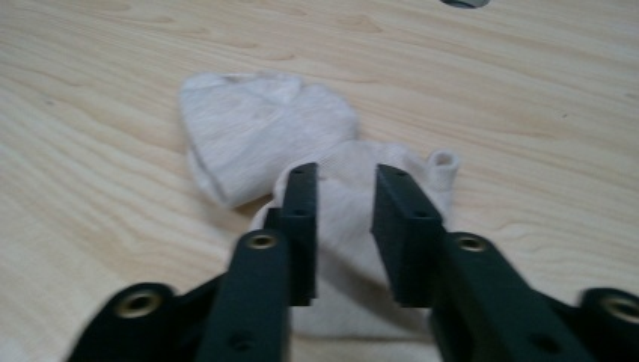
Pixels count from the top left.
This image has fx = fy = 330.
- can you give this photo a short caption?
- a robot gripper hovers over crumpled pale fabric on a table.
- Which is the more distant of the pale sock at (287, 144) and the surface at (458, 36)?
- The surface at (458, 36) is deeper.
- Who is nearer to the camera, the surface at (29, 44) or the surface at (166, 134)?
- The surface at (166, 134) is the nearer one.
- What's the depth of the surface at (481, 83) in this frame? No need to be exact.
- Roughly 22 cm.
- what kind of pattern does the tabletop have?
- light wood grain
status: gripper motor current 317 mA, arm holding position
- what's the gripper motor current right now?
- the gripper motor current is 317 mA.
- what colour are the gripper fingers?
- black
